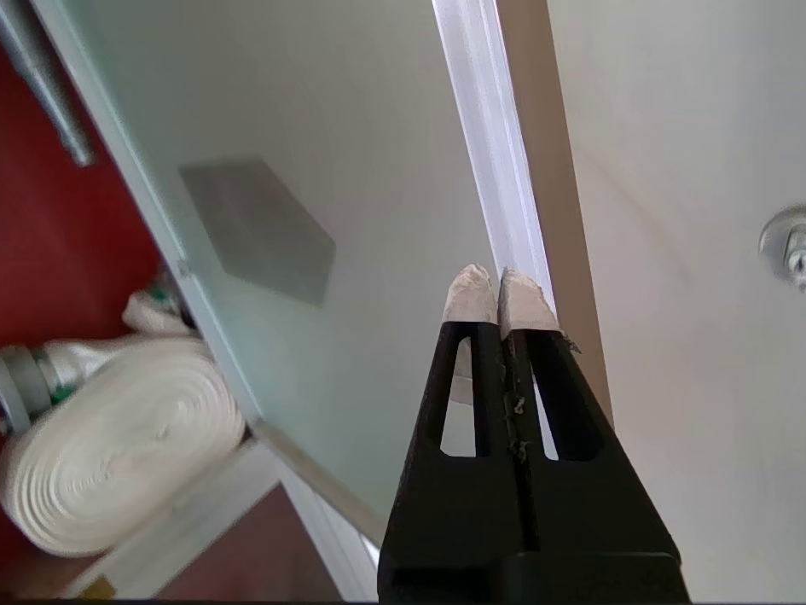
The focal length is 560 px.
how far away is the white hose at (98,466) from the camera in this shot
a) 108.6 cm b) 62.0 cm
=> b
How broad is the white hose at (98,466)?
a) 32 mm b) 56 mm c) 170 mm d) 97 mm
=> c
